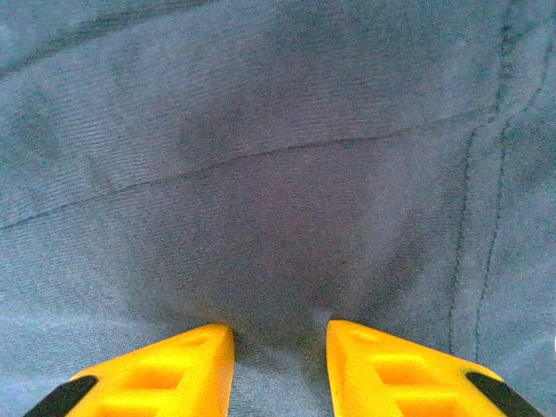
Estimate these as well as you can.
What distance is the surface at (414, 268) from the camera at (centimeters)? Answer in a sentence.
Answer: Along the camera's viewing axis, the surface at (414, 268) is 8.3 cm out.
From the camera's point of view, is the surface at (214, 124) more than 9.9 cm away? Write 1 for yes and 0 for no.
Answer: 0
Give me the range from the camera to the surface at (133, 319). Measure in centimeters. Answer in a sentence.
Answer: The surface at (133, 319) is at a depth of 8.8 cm.
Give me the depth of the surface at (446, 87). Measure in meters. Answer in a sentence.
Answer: In camera coordinates, the surface at (446, 87) has a depth of 0.064 m.
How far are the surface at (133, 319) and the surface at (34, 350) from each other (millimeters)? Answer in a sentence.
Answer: The distance separating the surface at (133, 319) and the surface at (34, 350) is roughly 32 mm.
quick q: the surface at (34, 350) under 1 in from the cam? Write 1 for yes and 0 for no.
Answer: 0
